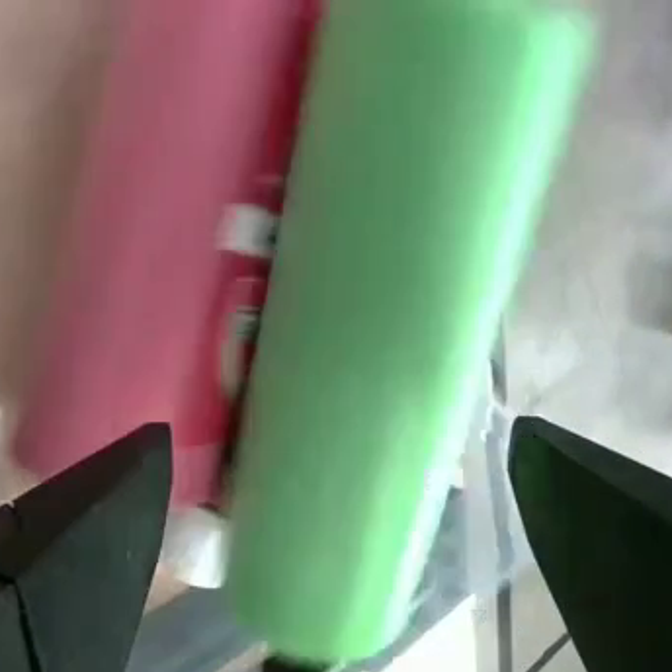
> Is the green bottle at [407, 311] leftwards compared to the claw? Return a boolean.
False
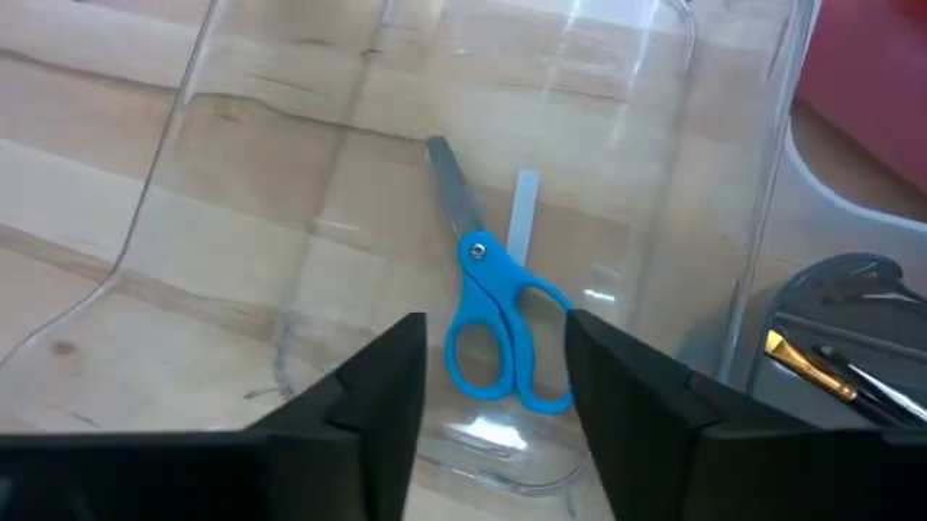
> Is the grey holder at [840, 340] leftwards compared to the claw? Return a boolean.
False
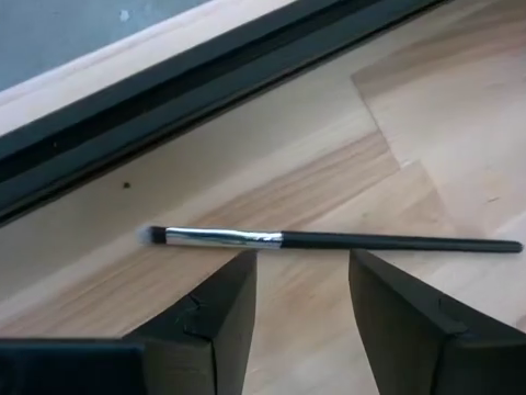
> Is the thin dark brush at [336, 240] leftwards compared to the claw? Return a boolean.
False
